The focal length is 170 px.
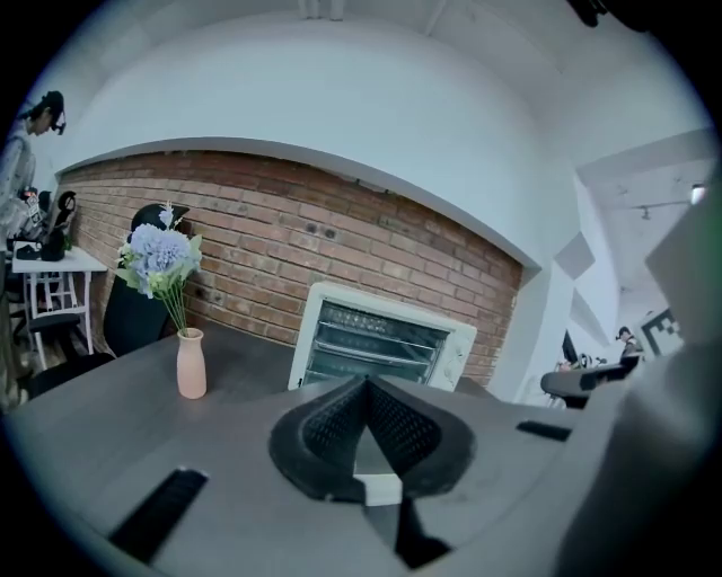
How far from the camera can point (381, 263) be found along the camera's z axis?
2.111ft

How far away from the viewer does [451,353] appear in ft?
1.26

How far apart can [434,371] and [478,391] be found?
17.20 inches

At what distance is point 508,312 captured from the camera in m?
0.79

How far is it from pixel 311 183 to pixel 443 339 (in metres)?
0.69

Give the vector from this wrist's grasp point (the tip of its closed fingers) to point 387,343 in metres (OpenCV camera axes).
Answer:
(0.052, 0.074, 0.289)

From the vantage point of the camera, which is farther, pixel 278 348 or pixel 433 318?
pixel 278 348

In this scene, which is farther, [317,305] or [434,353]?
[434,353]

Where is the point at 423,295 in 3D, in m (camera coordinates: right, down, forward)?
(0.252, 0.022, 0.683)

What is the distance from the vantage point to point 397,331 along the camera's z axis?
1.299 ft

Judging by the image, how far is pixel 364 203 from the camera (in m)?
0.62

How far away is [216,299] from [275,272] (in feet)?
0.89

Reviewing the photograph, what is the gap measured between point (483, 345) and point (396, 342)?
68.1cm

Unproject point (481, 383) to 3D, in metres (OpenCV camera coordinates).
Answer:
(0.675, 0.533, 0.787)

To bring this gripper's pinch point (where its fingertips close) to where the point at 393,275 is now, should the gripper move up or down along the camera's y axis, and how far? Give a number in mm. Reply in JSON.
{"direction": "up", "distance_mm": 112}

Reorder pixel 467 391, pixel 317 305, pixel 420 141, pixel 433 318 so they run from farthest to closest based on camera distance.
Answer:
1. pixel 467 391
2. pixel 420 141
3. pixel 433 318
4. pixel 317 305

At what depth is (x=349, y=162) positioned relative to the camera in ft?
1.58

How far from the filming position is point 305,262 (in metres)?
0.59

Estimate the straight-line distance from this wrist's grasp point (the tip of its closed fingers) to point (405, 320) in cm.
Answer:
26.9

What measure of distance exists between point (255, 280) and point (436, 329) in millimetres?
609

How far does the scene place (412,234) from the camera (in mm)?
658

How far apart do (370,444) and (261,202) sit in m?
0.80

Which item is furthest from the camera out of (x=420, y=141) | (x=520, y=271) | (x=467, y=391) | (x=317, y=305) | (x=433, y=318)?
(x=520, y=271)

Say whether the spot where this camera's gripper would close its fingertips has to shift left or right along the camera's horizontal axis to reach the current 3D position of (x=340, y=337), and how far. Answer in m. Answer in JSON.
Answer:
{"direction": "left", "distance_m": 0.059}

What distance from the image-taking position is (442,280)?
0.69m

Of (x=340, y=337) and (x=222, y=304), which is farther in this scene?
(x=222, y=304)

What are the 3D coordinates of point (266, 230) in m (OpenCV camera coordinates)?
(-0.352, -0.221, 0.560)
